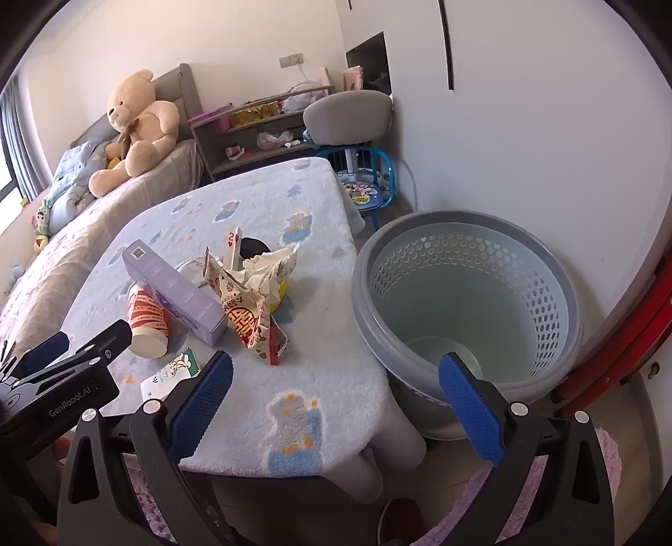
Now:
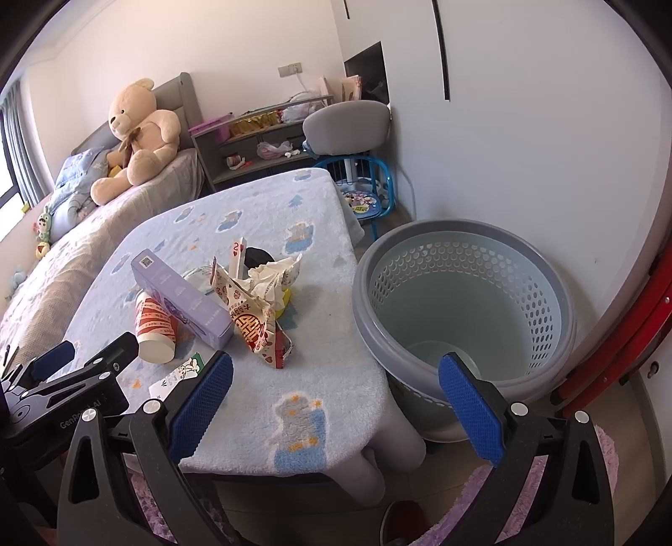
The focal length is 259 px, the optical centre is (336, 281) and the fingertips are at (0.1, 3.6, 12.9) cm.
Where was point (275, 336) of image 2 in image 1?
[269, 331]
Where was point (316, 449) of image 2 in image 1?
[312, 452]
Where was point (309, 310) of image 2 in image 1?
[306, 303]
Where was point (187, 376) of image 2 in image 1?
[184, 375]
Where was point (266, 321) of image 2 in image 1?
[260, 315]
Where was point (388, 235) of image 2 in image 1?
[389, 226]
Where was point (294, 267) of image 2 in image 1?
[290, 258]
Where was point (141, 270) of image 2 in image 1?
[133, 261]
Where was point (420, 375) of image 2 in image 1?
[420, 374]
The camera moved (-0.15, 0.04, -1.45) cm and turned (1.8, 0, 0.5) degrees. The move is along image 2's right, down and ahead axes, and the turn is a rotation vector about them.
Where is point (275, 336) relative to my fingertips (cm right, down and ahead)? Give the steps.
Match in image 1: (269, 331)
Lens distortion: small
With the camera's turn undone = (269, 331) rotated by (-1.8, 0, -0.5) degrees = (269, 340)
Parallax in x = 269 - 275 = -6 px, too small to triangulate
Depth ≈ 22.4 cm
Right of the camera ≈ -5.5 cm
Down from the camera ≈ 4.9 cm
From the fingertips = (right, down, depth) - fingertips = (-5.5, 4.9, 22.4) - (0.1, 3.6, 12.9) = (-5.6, 1.3, 9.5) cm
Between the fingers? no
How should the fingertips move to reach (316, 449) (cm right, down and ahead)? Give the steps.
Match in image 1: (312, 452)
Lens distortion: too large to triangulate
Depth ≈ 17.9 cm
Right of the camera ≈ -1.7 cm
Down from the camera ≈ 13.8 cm
From the fingertips = (right, down, depth) - fingertips = (-1.7, 13.8, 17.9) - (0.1, 3.6, 12.9) = (-1.8, 10.2, 5.0) cm
Between the fingers? no
